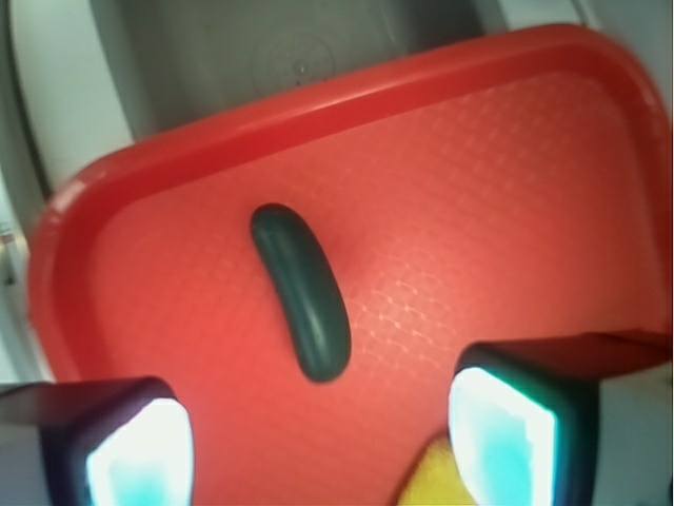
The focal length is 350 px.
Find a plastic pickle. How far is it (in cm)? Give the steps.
Pixel: (300, 290)
Opposite edges: (274, 205), (337, 376)
Size in pixels = sqrt((337 - 274)^2 + (376 - 205)^2) = 182 px
True size: about 7.9 cm
Depth = focal length * true size / size in pixels = 350 * 7.9 / 182 = 15.2 cm
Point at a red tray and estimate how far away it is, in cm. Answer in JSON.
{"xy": [506, 190], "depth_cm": 16.8}
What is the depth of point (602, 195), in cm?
17.1
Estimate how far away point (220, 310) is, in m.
0.163
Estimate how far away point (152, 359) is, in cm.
16.3
